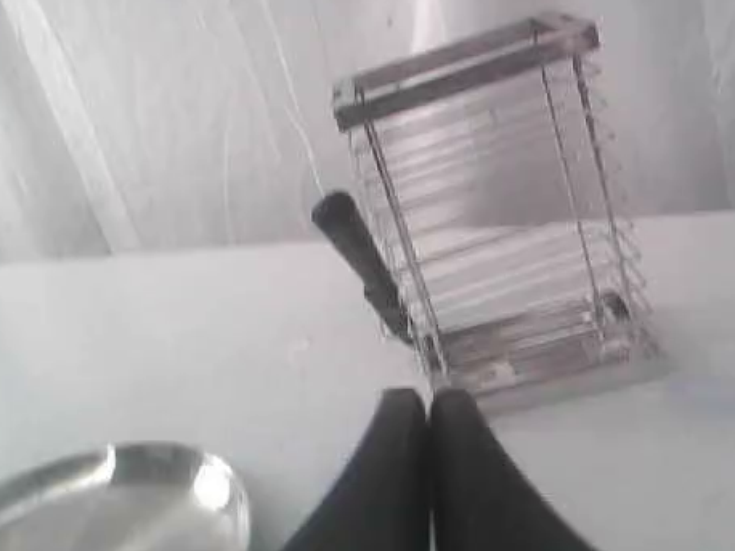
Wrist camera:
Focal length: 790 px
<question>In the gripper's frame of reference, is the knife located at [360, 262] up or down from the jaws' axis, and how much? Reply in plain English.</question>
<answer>The up/down move of the end effector in its own frame that lines it up with the knife located at [360, 262] is 0.107 m down.</answer>
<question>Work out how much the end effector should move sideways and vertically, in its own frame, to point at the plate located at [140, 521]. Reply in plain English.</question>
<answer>In the gripper's own frame, pointing the fingers straight at the plate located at [140, 521] calls for a shift of 0.161 m left and 0.253 m down.</answer>
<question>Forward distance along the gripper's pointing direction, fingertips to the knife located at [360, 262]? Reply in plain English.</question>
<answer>Close to 0.343 m.</answer>
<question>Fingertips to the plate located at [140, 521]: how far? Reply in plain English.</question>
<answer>The fingertips are 0.418 m from the plate located at [140, 521].</answer>
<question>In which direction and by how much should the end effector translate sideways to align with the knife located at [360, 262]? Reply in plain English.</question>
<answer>Around 0.028 m left.</answer>
